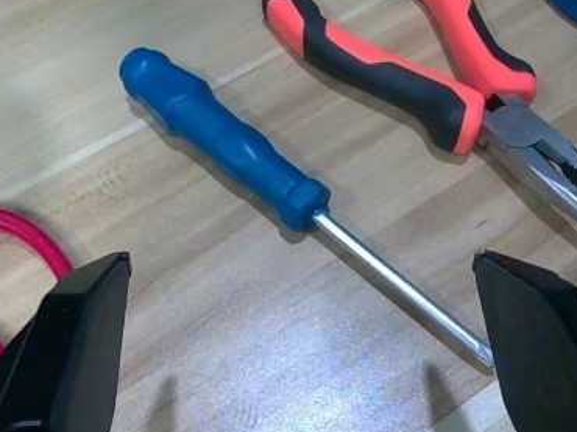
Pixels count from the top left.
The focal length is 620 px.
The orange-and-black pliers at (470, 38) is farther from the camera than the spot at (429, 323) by 4 cm.
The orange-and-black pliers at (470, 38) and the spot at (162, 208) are 13 cm apart.
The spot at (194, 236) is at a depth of 20 cm.
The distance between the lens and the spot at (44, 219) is 21 cm.
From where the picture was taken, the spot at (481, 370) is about 18 cm away.
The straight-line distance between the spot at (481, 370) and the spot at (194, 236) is 10 cm.
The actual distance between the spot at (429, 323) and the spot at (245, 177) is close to 7 cm.
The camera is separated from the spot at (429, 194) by 21 cm.
